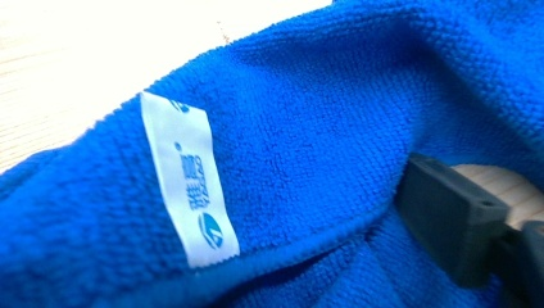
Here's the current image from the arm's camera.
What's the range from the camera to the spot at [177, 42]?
Depth: 0.149 m.
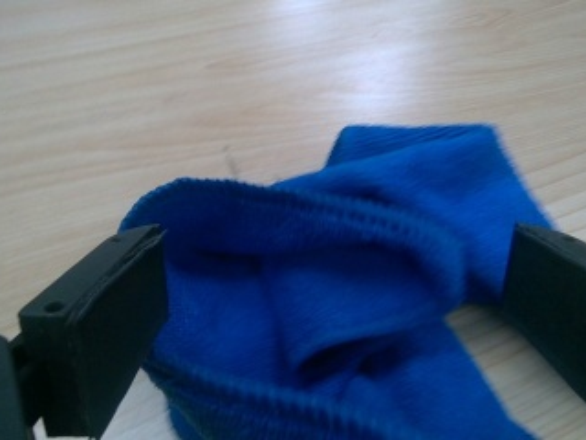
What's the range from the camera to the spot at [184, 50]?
Depth: 0.281 m.
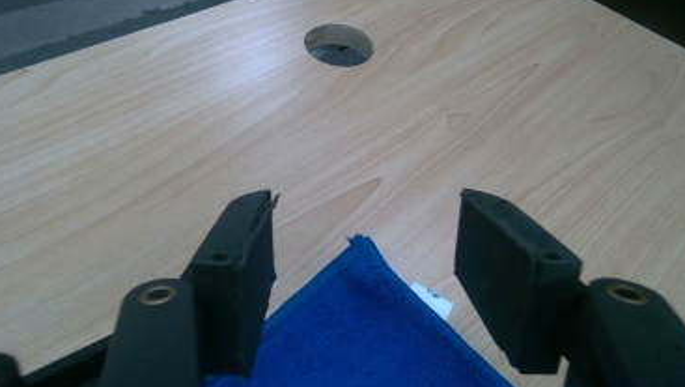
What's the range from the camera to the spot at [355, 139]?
Depth: 0.238 m.
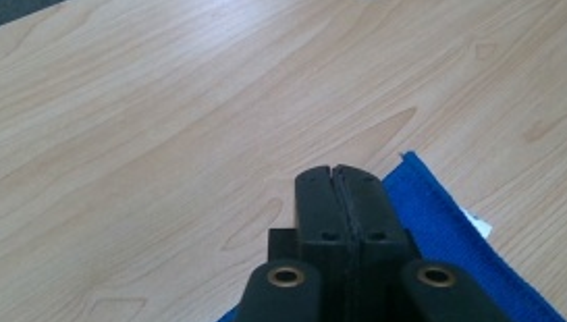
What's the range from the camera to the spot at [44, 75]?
Depth: 0.244 m.
